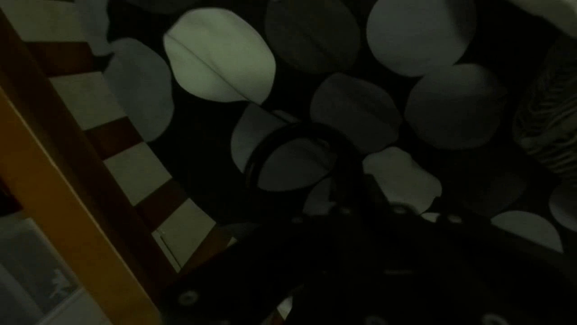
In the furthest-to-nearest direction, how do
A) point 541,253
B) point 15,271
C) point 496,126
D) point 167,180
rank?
1. point 15,271
2. point 167,180
3. point 496,126
4. point 541,253

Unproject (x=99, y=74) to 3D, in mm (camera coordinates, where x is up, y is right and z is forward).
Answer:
(110, -236, 407)

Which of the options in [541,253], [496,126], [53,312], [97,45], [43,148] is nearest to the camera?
[541,253]

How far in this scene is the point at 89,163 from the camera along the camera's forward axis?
33.0cm

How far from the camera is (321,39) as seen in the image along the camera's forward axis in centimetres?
32.2

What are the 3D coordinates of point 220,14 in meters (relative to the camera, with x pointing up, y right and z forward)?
(0.148, -0.070, 0.327)

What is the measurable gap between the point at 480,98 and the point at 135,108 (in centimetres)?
36.0

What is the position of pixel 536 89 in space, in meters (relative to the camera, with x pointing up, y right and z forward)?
(0.065, 0.214, 0.289)

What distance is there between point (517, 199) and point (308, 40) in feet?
0.909

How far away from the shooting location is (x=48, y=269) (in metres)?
1.280

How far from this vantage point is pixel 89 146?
1.121 feet

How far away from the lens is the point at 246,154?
33.8 cm

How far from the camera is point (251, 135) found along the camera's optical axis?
13.24 inches

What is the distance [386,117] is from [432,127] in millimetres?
46

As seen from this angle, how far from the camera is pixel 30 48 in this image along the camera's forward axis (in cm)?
32.7

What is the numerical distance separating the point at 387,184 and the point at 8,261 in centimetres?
141.7

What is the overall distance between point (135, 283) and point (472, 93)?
37.3 cm

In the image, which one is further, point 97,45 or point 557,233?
point 97,45

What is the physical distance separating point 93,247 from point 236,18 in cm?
25.8

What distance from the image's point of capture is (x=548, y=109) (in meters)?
0.240

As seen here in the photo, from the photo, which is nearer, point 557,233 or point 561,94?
point 561,94

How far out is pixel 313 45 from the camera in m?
0.324
